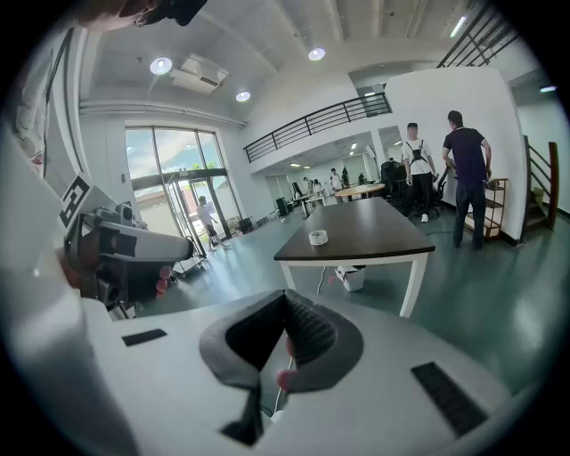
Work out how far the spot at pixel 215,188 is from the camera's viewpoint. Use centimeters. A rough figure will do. 406
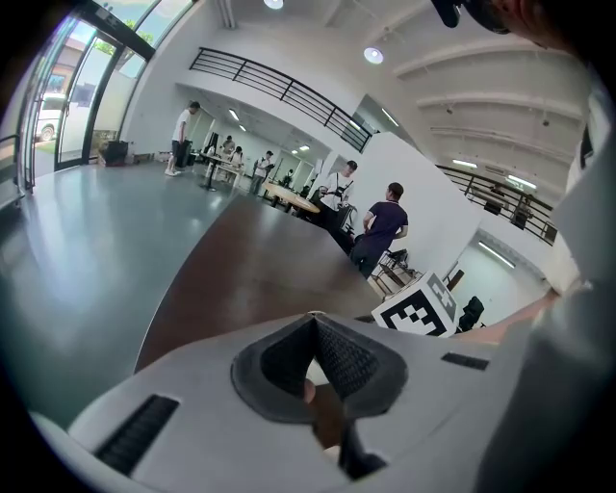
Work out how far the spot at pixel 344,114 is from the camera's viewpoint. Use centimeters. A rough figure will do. 320
